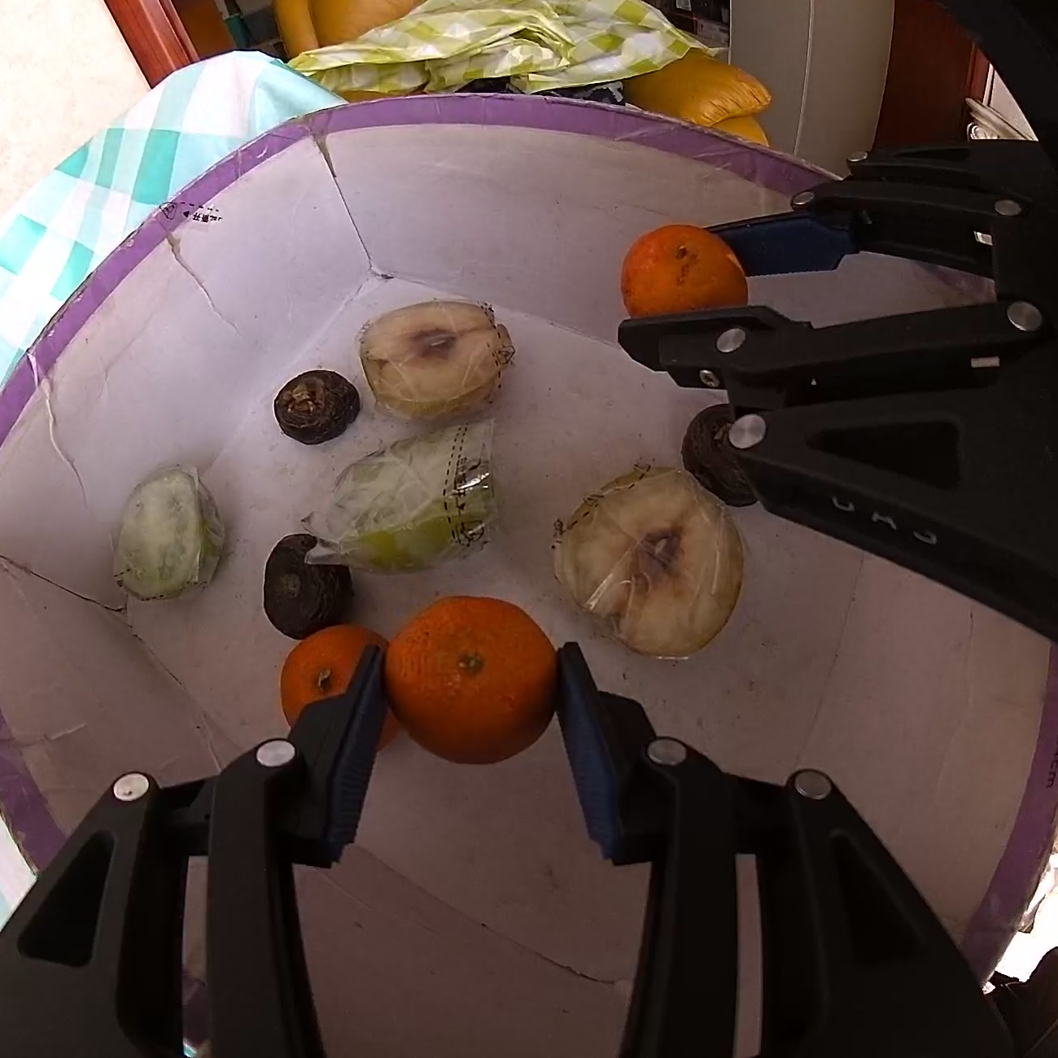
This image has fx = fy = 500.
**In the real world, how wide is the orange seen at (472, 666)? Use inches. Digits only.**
1.5

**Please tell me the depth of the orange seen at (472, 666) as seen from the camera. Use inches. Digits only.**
4.0

